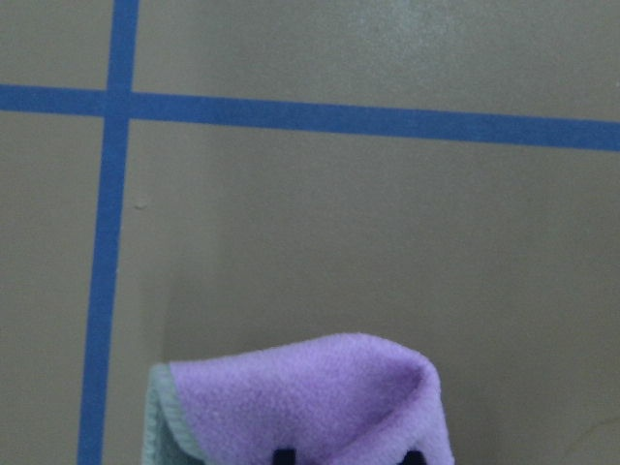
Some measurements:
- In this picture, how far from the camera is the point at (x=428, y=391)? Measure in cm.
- approx. 14.7 centimetres
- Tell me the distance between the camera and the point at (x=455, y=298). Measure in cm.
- approx. 16.0 centimetres
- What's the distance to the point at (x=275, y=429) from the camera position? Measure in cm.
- approx. 14.9 centimetres
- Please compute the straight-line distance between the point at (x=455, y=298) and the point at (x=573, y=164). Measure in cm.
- approx. 6.2 centimetres
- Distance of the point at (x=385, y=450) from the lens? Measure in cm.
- approx. 13.8 centimetres
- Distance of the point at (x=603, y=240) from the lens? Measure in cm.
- approx. 15.5 centimetres
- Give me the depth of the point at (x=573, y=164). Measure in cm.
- approx. 15.6 centimetres
